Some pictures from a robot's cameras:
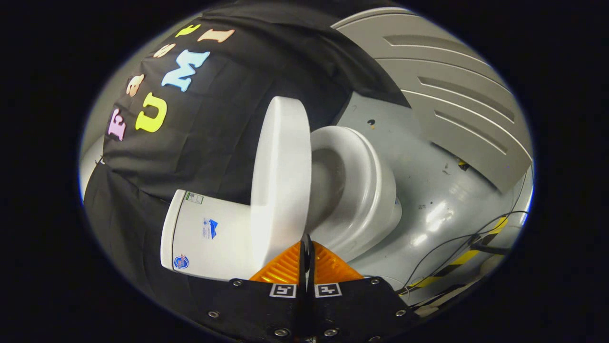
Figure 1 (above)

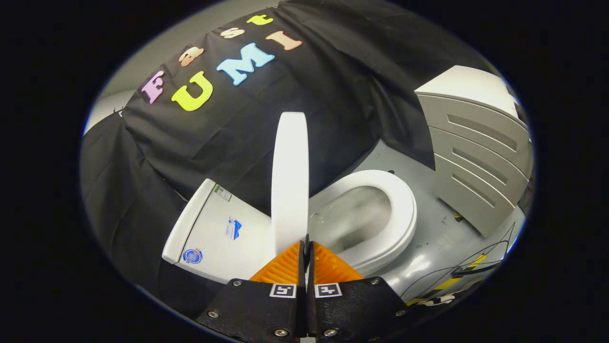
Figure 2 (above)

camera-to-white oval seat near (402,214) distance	295 millimeters
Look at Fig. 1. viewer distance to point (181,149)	779 millimeters
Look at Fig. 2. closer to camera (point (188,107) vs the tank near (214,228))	the tank near (214,228)
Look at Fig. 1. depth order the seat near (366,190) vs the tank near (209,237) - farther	the tank
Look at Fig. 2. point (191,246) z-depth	246 millimeters
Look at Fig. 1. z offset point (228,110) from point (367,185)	581 millimeters
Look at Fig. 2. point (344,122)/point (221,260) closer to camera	point (221,260)
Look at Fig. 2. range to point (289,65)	823 millimeters
